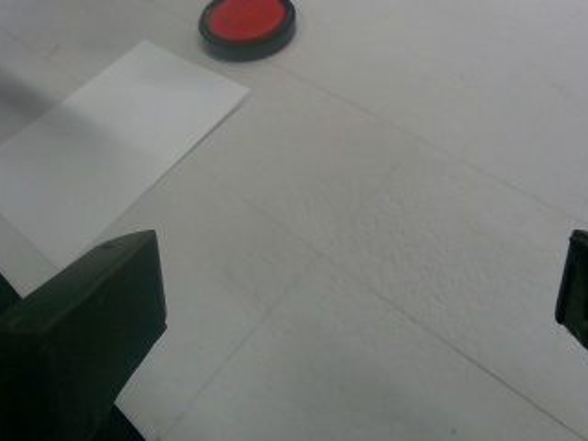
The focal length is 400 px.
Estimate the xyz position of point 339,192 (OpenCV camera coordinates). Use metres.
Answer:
(0.025, -0.015, 0.216)

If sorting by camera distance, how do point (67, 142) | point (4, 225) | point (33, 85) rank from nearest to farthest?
point (4, 225) → point (67, 142) → point (33, 85)

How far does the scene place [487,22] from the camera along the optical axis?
27.1 cm

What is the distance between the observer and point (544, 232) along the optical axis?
0.189 metres

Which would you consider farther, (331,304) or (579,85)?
(579,85)

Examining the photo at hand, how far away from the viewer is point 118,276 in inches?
2.86

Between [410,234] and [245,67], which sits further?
[245,67]

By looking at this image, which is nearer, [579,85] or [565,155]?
[565,155]

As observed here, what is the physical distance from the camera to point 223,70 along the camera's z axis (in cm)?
27.6

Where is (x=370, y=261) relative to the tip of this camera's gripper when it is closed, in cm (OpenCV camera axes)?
(2.0, 1.4, 8.2)

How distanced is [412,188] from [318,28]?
0.497 feet

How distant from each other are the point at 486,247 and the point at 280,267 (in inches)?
4.00

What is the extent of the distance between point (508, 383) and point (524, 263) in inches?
2.24

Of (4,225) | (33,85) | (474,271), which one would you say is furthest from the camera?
(33,85)

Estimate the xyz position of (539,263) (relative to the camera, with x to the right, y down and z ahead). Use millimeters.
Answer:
(117, 21, 182)

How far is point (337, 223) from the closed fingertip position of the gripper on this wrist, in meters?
0.095

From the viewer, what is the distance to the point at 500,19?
0.272 m

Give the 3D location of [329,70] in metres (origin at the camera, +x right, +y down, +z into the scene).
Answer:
(0.024, -0.100, 0.264)

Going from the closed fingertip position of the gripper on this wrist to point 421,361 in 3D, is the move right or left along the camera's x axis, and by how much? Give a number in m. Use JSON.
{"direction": "right", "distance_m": 0.038}

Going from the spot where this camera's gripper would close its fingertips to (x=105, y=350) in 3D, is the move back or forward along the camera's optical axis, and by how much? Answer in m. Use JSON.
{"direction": "back", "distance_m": 0.043}

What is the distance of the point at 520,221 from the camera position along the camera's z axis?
0.635ft

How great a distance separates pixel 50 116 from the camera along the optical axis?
0.891 ft

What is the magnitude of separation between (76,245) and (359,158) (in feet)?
0.524

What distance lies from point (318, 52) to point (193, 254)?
0.540ft

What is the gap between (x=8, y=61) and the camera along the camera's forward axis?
306 millimetres

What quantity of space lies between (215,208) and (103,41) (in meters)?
0.183

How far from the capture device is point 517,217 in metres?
0.195
